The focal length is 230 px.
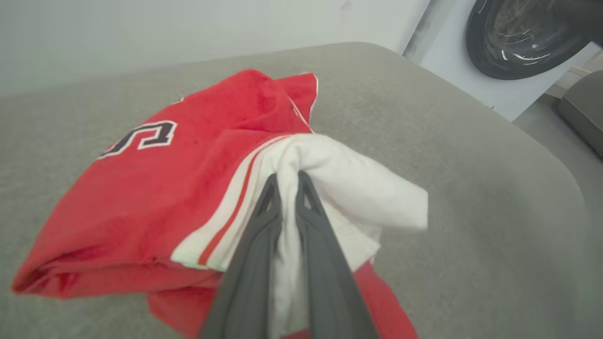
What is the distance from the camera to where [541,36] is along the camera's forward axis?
74.1cm

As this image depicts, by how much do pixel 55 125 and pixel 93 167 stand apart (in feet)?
0.381

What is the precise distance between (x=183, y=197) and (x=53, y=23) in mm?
422

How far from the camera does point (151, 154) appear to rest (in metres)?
0.137

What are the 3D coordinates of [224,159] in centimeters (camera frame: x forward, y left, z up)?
(13.0, 4.2, 0.1)

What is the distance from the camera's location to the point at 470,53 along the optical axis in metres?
0.829

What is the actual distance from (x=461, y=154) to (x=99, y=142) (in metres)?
0.379

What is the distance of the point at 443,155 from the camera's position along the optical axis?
272 mm

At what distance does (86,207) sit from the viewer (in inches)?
4.06

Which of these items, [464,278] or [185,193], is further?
[464,278]

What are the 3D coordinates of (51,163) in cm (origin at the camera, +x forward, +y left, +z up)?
(16.1, 18.3, -0.1)

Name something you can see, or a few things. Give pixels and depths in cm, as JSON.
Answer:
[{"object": "round dark door", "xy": [523, 37], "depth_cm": 75.7}]

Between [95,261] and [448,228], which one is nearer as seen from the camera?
[95,261]

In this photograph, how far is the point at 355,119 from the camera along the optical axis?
0.275m

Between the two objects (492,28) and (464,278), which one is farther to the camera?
(492,28)

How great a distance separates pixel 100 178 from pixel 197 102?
76 mm

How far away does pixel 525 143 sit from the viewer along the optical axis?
1.127 feet

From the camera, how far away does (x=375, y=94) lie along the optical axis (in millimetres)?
327
